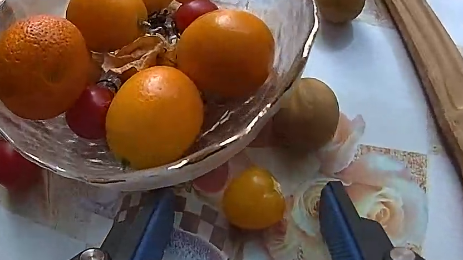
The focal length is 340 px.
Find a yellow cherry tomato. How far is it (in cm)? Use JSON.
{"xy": [254, 198], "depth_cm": 11.0}
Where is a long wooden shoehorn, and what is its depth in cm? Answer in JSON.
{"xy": [432, 59], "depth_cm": 13.8}
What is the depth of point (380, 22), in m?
0.160
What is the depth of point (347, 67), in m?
0.149
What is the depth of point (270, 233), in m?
0.121
